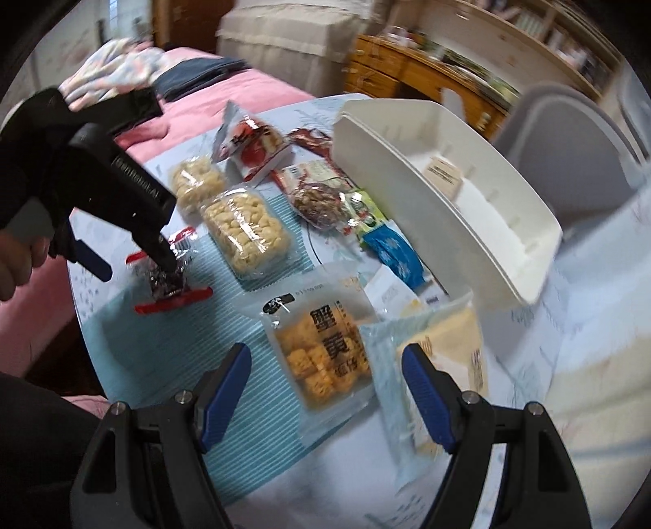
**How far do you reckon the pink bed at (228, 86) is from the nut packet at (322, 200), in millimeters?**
Approximately 827 millimetres.

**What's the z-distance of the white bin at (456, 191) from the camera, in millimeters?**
I'd say 346 millimetres.

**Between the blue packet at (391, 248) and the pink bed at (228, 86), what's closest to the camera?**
The blue packet is in front.

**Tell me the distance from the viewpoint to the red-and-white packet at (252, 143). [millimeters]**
I'd estimate 254 millimetres.

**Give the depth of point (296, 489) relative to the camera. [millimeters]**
The camera is 157 millimetres from point (296, 489).

